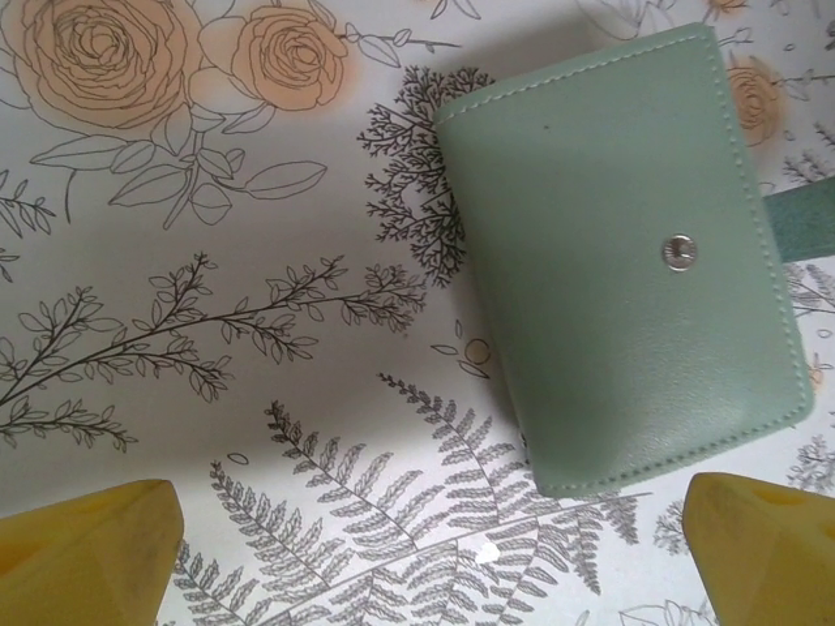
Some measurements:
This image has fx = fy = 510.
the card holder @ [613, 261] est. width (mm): 74
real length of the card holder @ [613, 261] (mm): 105
